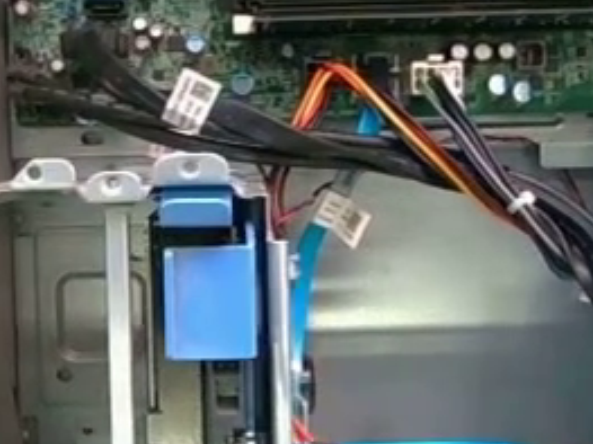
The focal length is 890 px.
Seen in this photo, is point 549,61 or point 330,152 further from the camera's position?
point 549,61

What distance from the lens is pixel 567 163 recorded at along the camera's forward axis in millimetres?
359

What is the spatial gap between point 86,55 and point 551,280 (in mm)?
209

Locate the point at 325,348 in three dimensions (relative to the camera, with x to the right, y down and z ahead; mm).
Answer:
(11, 51, 370)

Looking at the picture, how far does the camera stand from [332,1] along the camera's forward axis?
0.333 metres

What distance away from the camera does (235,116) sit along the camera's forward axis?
0.901ft

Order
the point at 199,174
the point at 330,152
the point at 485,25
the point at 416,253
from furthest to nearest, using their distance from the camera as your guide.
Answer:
the point at 416,253 → the point at 485,25 → the point at 330,152 → the point at 199,174

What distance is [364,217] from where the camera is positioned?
305mm

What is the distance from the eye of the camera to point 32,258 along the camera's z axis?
35.5 centimetres

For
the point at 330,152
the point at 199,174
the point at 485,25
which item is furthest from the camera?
the point at 485,25

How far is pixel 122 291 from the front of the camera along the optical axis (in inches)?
8.21

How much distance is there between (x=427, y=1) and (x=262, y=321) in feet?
0.552

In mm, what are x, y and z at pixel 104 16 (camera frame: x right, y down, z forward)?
(-73, -78, 331)

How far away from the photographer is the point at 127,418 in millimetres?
212

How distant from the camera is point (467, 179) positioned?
11.67 inches

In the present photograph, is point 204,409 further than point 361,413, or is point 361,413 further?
point 361,413

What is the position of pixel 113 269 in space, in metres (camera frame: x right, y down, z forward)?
(-0.043, 0.011, 0.208)

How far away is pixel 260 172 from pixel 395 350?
0.373 ft

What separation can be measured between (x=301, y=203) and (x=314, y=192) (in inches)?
0.51

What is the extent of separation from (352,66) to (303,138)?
0.070 m

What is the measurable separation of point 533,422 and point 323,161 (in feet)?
0.525

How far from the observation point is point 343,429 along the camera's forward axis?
0.373 m

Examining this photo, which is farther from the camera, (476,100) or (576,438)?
(576,438)
